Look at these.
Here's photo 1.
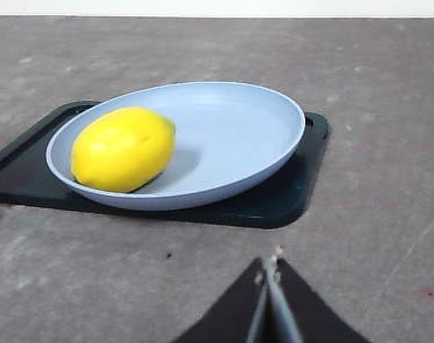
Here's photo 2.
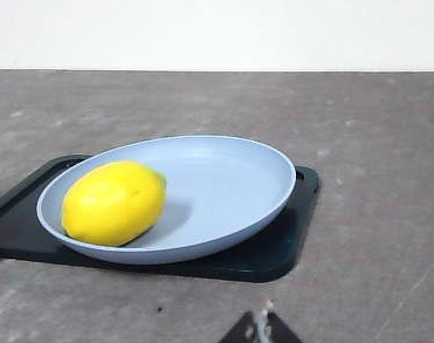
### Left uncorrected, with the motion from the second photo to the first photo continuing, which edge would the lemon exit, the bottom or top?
top

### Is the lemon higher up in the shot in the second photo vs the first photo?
no

